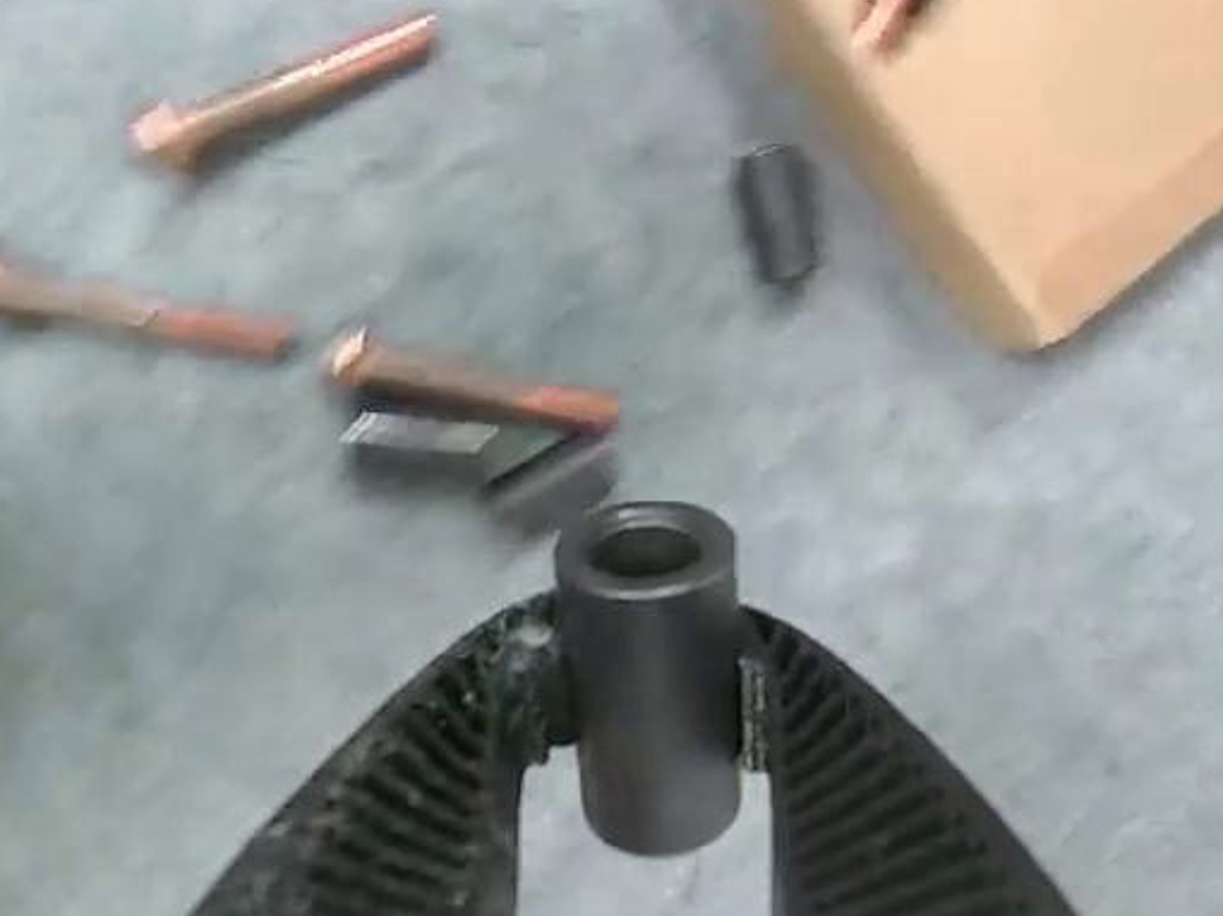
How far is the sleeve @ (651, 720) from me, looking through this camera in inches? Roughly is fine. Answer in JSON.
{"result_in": 5}
